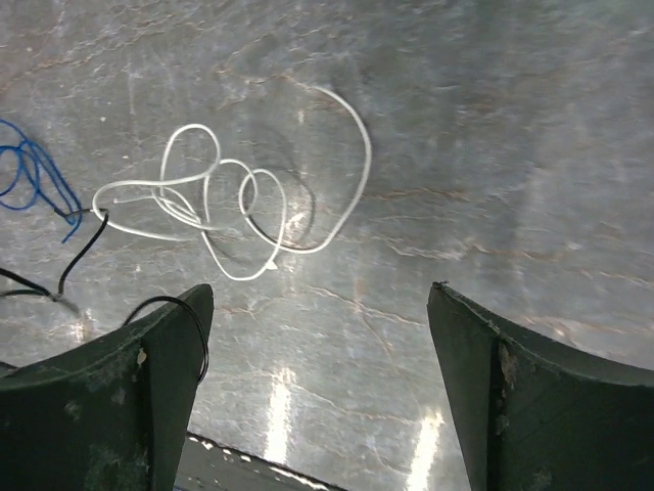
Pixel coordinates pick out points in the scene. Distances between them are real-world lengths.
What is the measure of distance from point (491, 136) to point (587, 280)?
3.27 inches

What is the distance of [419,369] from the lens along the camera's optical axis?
0.23 m

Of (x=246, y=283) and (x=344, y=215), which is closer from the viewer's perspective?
(x=344, y=215)

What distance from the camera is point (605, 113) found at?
16.8 cm

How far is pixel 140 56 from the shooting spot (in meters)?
0.22

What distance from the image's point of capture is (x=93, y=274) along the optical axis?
281 mm

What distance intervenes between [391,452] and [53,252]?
0.893ft

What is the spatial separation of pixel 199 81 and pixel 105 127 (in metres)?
0.07

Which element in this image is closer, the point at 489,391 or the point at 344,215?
the point at 489,391

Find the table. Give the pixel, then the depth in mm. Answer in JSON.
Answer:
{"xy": [323, 292], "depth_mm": 232}

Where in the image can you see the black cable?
(89, 249)

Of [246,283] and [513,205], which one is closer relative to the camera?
[513,205]

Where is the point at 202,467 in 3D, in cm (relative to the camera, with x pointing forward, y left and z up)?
(30.5, 9.4, -17.1)

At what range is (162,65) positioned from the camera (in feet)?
0.72

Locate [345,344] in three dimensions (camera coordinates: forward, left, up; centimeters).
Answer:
(23.7, -1.2, -5.8)

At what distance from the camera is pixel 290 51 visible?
0.651ft

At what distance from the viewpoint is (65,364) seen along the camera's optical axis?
0.08m

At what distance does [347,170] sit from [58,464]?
0.558 ft

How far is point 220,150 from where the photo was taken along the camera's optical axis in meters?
0.23
